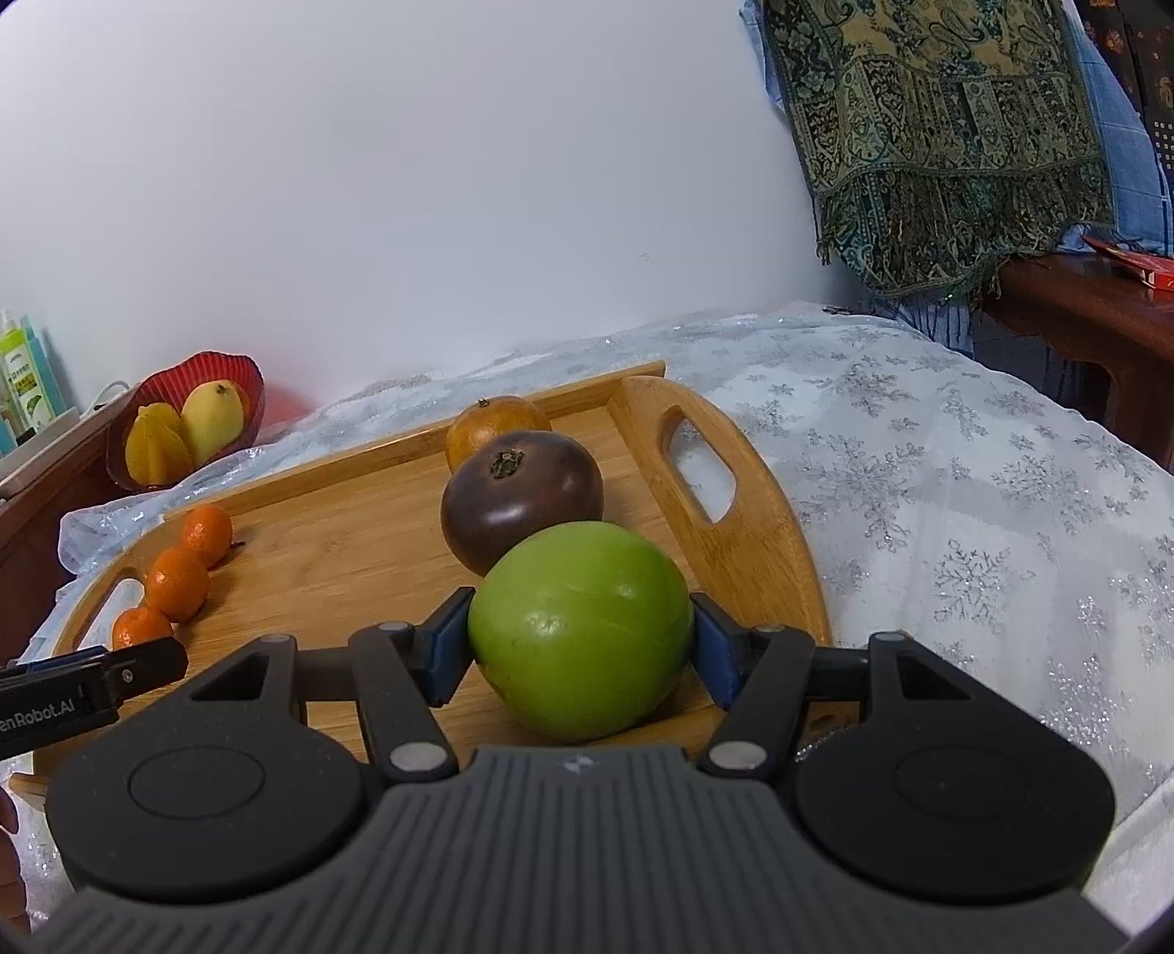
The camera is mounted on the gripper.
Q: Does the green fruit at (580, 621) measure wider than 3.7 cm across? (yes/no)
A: Yes.
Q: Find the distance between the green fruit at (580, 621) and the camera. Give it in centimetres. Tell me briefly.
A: The green fruit at (580, 621) has a depth from the camera of 10.8 cm.
